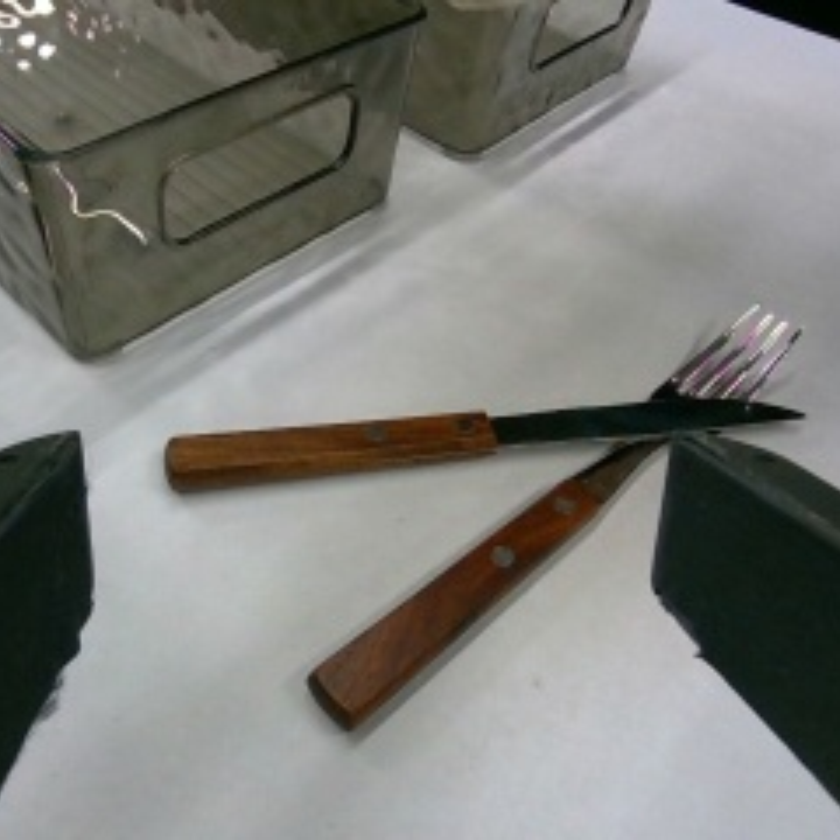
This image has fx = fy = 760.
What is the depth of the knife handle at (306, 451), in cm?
22.6
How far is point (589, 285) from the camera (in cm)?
29.2
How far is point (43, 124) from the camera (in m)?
0.331
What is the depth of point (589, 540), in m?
0.219
